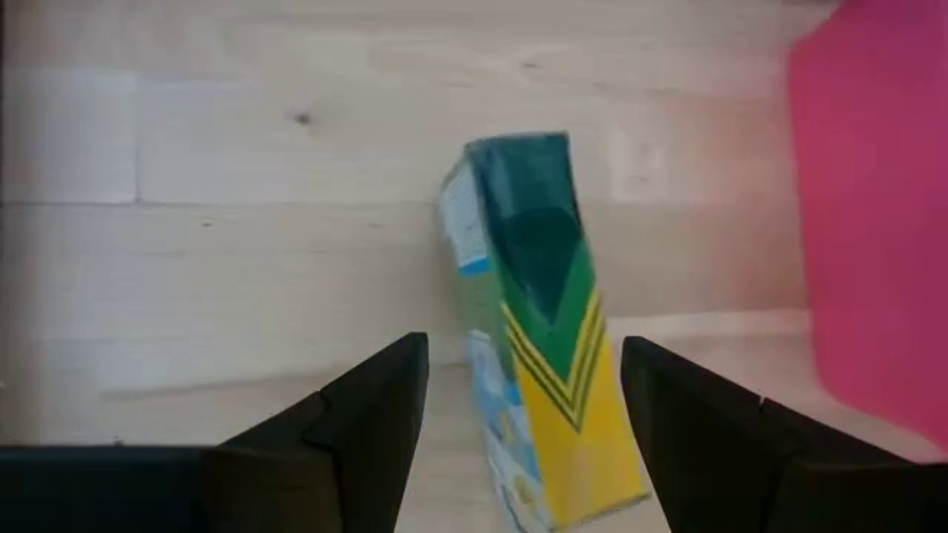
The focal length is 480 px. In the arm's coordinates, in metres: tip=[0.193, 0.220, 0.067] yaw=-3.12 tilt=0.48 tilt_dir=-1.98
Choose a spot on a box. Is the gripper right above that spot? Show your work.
Box: pixel (557, 434)
Going straight down, the gripper lands at: (499, 348)
Offset right in the picture ~ 0.014 m
Offset up in the picture ~ -0.021 m
Picture right, in the arm's axes = (cos(yaw), sin(yaw)) = (cos(-3.12), sin(-3.12)) = (-1.000, -0.022)
Picture up, in the arm's axes = (-sin(yaw), cos(yaw)) = (0.022, -1.000)
Move = offset right * picture right + offset up * picture up = 0.014 * (-1.000, -0.022) + (-0.021) * (0.022, -1.000) = (-0.014, 0.021) m
New position = tip + move = (0.193, 0.220) + (-0.014, 0.021) = (0.179, 0.241) m
Length of the move = sqrt((-0.014)**2 + 0.021**2) = 0.025 m
Lined up (within 0.02 m)? 0.025 >= 0.02, so no
